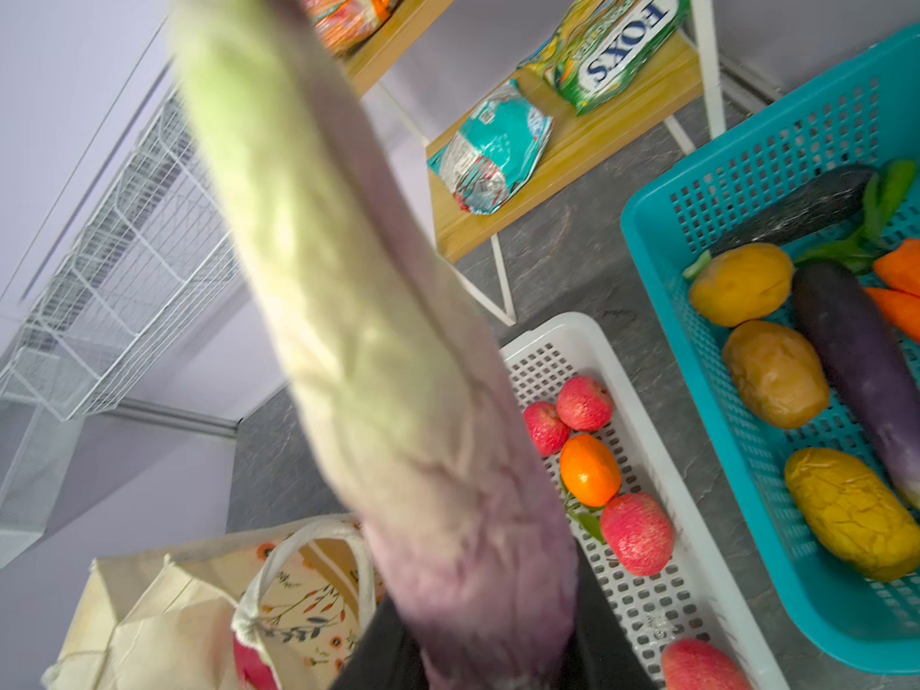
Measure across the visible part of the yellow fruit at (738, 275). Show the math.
Actual size ≈ 6.0 cm
Opposite edges: (730, 251), (754, 319)
Size in the image = √((754 - 730)² + (319 - 251)²) = 72 px
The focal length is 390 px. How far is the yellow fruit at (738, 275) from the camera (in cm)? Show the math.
Distance = focal length · actual size / size in the image = 390 · 6.0 / 72 = 32.5 cm
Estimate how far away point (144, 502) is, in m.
0.780
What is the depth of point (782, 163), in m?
0.354
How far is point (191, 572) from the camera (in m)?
0.379
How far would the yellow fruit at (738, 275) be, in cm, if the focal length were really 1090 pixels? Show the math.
Distance = focal length · actual size / size in the image = 1090 · 6.0 / 72 = 90.8 cm
